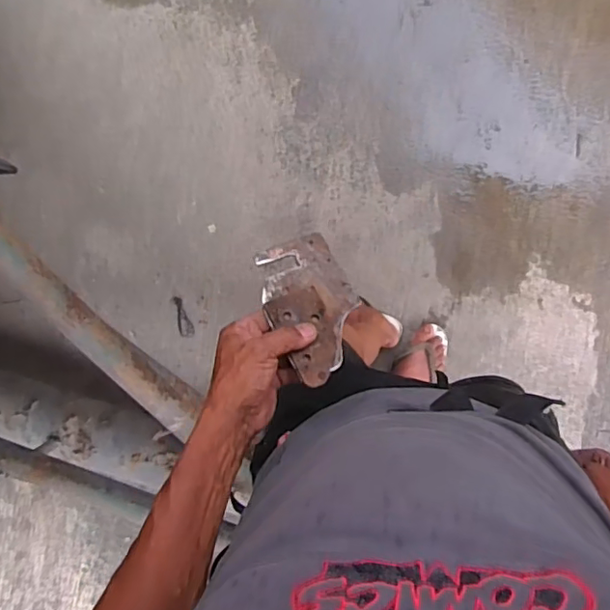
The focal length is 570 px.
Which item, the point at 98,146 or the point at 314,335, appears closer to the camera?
the point at 314,335

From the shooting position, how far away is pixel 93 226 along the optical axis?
1.555 meters

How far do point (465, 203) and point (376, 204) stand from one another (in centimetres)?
21.5

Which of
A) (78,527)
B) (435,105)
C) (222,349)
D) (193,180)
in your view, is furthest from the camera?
(78,527)

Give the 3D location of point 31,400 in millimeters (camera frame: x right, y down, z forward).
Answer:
(-700, 243, 1460)

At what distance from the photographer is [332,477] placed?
381mm

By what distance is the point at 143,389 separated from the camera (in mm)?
1018

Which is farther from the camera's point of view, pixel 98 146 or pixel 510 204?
pixel 98 146

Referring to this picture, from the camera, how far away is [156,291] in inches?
61.32

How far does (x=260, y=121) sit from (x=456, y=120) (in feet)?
1.600

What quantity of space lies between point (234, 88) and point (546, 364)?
105.2 cm

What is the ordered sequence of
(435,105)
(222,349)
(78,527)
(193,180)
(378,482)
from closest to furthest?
(378,482)
(222,349)
(435,105)
(193,180)
(78,527)

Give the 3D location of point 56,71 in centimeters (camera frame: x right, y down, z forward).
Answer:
(-66.9, -62.7, 153.5)

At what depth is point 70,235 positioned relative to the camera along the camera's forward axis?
1571 millimetres

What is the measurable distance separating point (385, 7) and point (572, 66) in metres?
0.460

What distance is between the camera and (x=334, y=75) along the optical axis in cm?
142.3

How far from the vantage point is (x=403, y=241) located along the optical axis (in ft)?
4.651

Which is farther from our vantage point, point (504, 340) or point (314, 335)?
point (504, 340)

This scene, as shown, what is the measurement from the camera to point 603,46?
1.309 m

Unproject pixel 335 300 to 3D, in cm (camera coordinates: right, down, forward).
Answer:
(3.1, -0.4, 57.4)

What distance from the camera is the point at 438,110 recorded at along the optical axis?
4.516 ft

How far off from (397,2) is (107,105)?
2.574 ft

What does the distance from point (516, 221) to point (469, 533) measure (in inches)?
46.95
